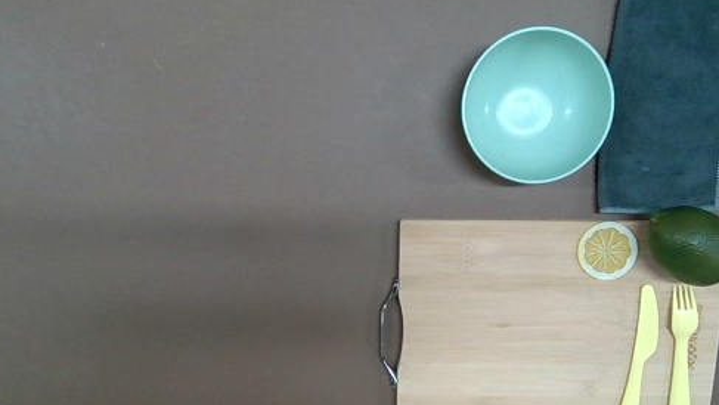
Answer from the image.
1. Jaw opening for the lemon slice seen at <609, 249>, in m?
0.058 m
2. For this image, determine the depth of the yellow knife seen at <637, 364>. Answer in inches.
23.1 in
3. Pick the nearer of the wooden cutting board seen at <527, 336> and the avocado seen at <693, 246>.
the avocado
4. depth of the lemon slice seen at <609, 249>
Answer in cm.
56.2 cm
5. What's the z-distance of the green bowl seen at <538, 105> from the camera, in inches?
21.4 in
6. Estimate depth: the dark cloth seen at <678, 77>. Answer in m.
0.538 m
